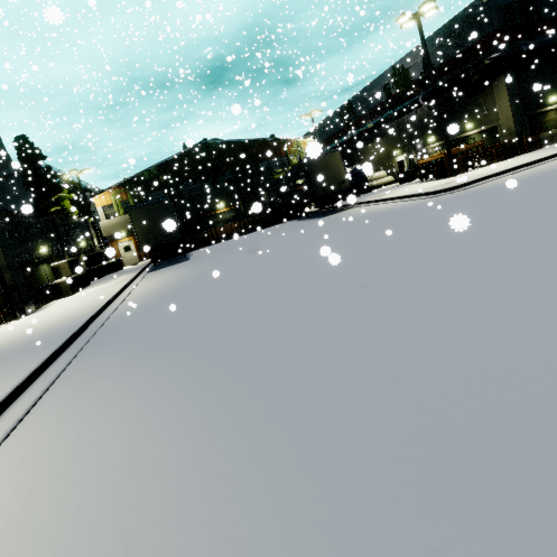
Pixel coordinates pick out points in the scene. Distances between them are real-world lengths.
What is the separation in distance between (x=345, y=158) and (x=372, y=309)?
4676 centimetres

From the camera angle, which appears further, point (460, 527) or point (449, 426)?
point (449, 426)

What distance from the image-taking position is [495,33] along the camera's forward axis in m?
23.4

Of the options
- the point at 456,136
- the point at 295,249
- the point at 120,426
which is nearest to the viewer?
the point at 120,426

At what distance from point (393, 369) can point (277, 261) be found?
8.72 metres

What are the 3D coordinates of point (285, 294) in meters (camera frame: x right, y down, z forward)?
(0.12, 0.31, 7.87)

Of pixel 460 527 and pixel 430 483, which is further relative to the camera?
pixel 430 483

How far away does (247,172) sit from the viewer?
123 ft

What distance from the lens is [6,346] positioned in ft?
32.3

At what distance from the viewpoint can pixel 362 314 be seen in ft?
18.0

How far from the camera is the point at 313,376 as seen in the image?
4133 millimetres

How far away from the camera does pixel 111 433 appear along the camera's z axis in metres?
4.12

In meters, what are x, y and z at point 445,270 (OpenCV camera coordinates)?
(2.86, -0.17, 6.35)

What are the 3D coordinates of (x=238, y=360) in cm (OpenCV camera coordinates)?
(-58, 112, 512)

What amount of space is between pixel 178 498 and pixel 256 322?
3.78 m

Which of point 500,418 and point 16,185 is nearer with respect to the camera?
point 500,418

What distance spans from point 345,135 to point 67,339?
148ft

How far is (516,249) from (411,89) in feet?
105

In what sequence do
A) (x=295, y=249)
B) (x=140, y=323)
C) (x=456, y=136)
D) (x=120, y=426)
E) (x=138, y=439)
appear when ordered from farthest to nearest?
(x=456, y=136) → (x=295, y=249) → (x=140, y=323) → (x=120, y=426) → (x=138, y=439)

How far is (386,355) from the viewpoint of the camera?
4.11m

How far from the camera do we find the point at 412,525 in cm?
221

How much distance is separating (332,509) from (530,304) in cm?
338

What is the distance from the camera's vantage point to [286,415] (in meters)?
3.56
